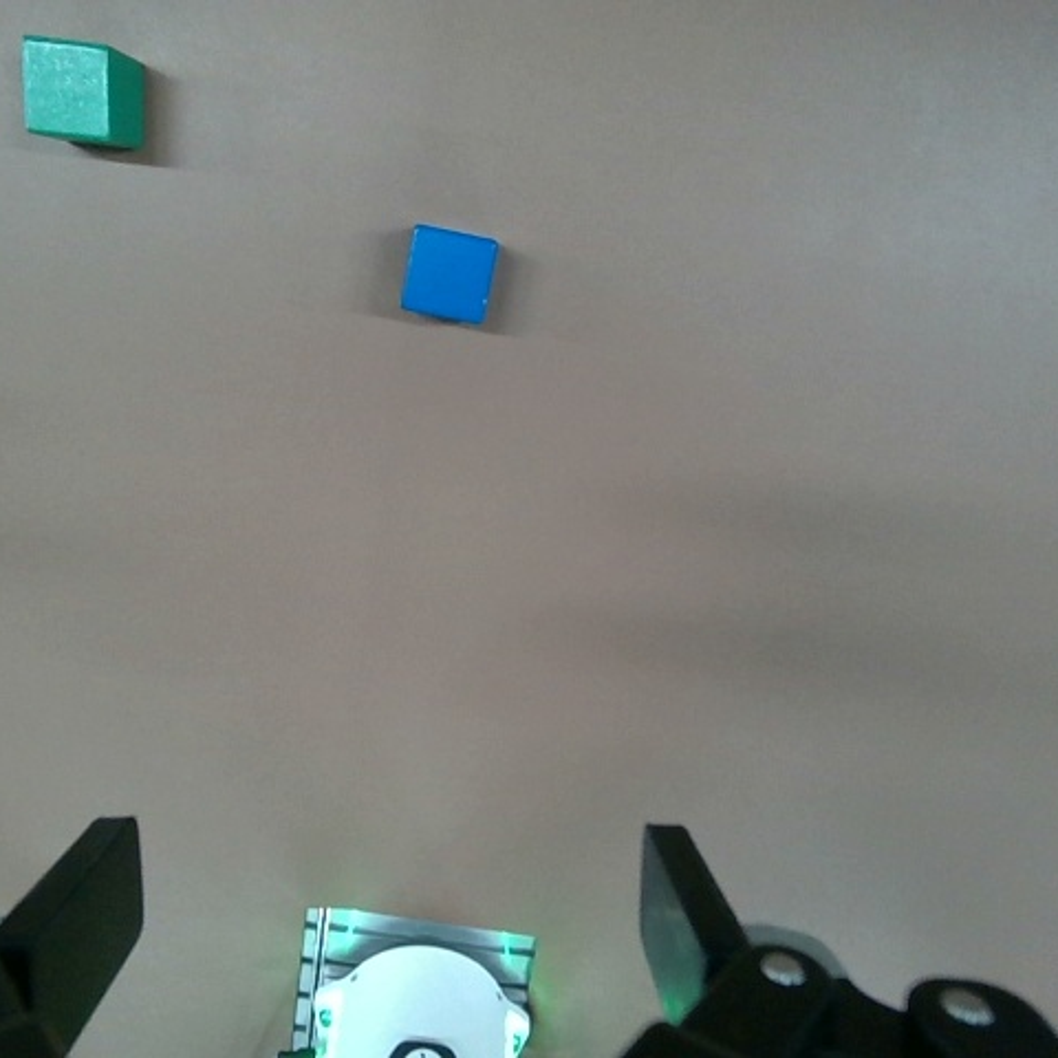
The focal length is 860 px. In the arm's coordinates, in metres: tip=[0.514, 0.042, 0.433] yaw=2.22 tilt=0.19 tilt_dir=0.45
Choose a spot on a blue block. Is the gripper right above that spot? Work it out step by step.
Blue block: at (448, 263)
Where the gripper would land: (458, 431)
Offset right in the image ≈ -0.003 m
Offset up in the image ≈ 0.108 m
Image right, in the arm's axes = (cos(yaw), sin(yaw)) = (cos(2.22), sin(2.22)) = (-0.605, 0.797)
Image up, in the arm's axes = (-sin(yaw), cos(yaw)) = (-0.797, -0.605)
Move = offset right × image right + offset up × image up = -0.003 × (-0.605, 0.797) + 0.108 × (-0.797, -0.605) = (-0.084, -0.068) m
Goal = tip + move = (0.514, 0.042) + (-0.084, -0.068) = (0.430, -0.026) m
Distance to move = √((-0.084)² + (-0.068)²) = 0.108 m
Lined up (within 0.02 m)? 0.108 ≥ 0.02, so no
